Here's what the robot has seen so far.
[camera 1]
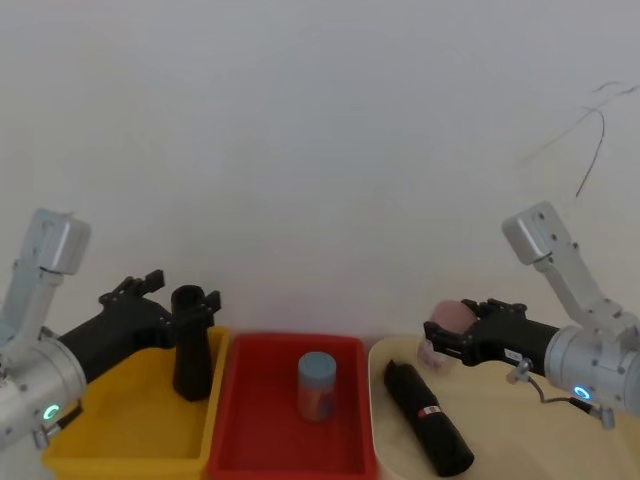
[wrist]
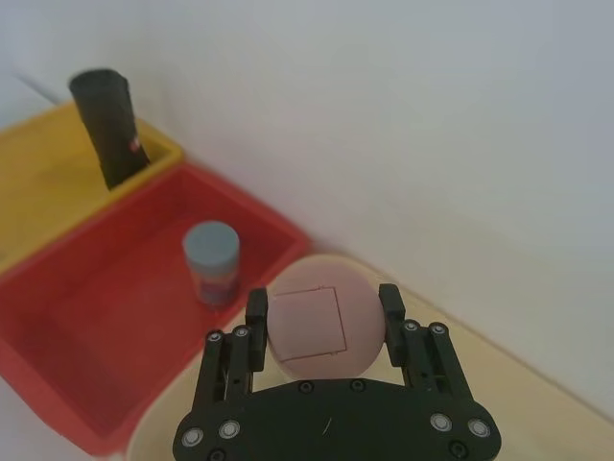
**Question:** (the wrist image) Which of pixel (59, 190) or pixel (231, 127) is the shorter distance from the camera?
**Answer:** Pixel (231, 127).

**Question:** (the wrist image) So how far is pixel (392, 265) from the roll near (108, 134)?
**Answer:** 301 mm.

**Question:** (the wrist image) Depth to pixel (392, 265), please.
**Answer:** 352 mm.

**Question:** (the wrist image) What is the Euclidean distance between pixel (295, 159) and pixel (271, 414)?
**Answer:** 268 mm.

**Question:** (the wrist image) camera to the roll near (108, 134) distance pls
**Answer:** 365 mm.

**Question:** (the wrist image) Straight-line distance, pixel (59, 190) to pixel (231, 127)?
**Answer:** 251 mm.

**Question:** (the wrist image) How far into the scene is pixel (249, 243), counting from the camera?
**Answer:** 424 mm.

